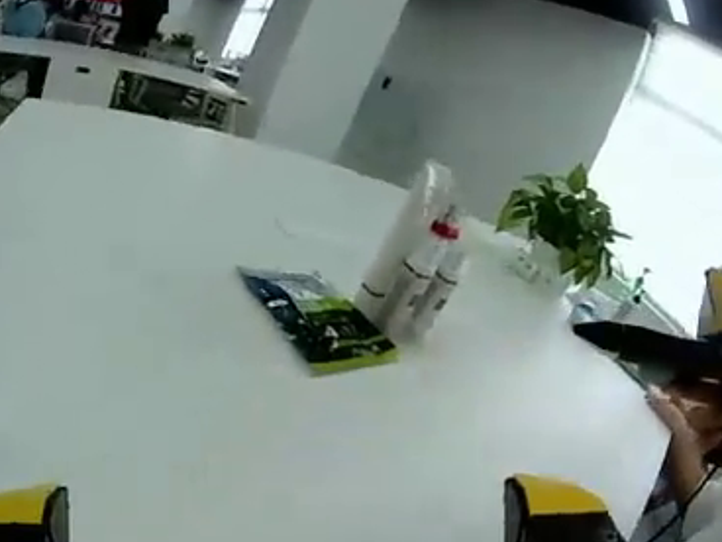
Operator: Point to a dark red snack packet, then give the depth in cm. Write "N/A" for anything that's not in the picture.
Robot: N/A
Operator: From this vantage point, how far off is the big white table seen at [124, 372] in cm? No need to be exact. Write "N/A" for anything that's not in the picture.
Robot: around 23 cm
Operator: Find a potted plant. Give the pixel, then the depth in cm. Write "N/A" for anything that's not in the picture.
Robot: [567, 222], 106 cm
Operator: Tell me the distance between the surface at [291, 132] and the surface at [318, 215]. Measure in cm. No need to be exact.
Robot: around 228 cm
